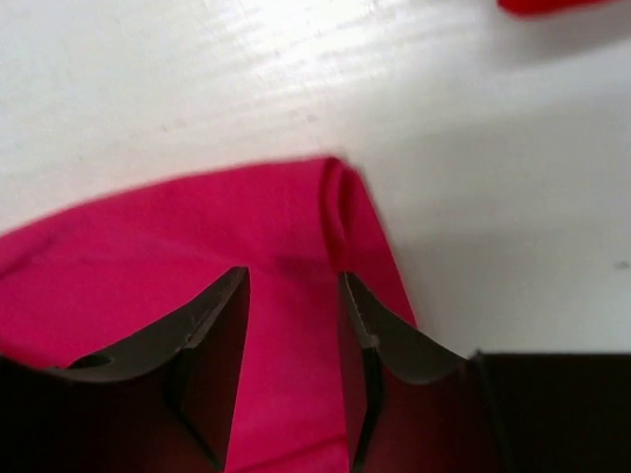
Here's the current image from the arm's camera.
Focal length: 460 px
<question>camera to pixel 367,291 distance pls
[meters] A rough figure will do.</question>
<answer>0.12 meters.</answer>
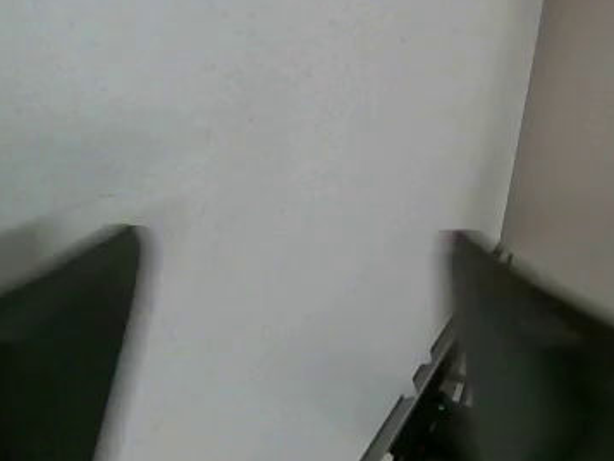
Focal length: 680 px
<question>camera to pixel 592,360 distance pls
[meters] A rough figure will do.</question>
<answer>0.08 meters.</answer>
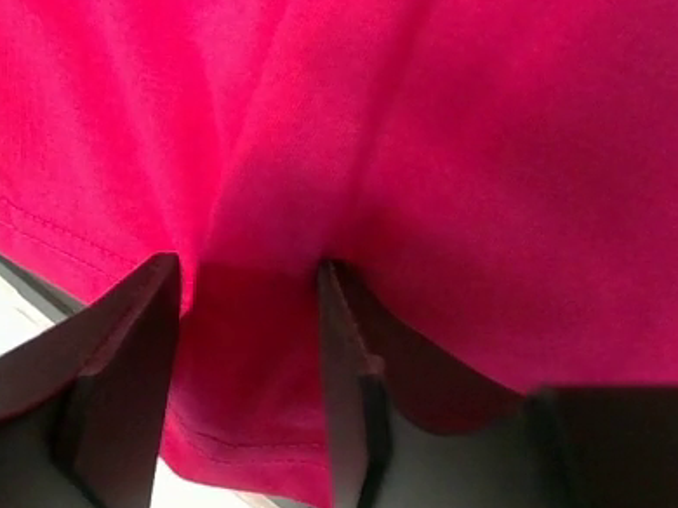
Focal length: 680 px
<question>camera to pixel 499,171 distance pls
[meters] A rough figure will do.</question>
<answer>0.12 meters.</answer>
